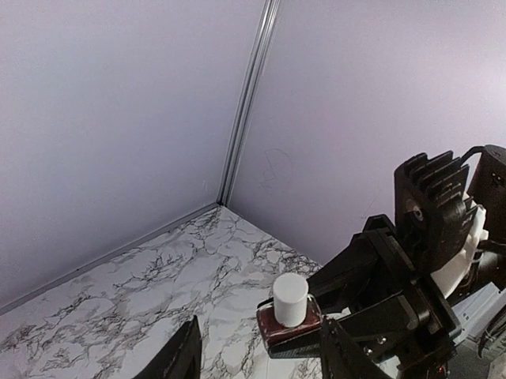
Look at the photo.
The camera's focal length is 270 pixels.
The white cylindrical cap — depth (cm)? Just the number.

12.1

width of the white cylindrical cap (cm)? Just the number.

1.6

